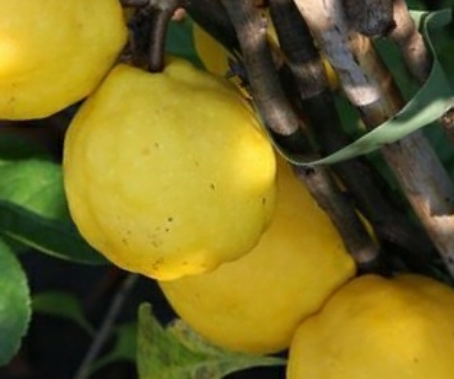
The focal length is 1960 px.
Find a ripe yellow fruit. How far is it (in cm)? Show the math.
Location: (169, 171)
Edge pixels: (96, 91), (245, 253)
Span in pixels = sqrt((245 - 96)^2 + (253 - 91)^2) = 220 px
Physical span ≈ 5.2 cm
Depth = focal length * physical span / span in pixels = 1960 * 5.2 / 220 = 46.3 cm
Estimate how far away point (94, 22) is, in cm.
45.7
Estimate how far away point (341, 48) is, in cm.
46.3
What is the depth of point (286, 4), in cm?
47.0
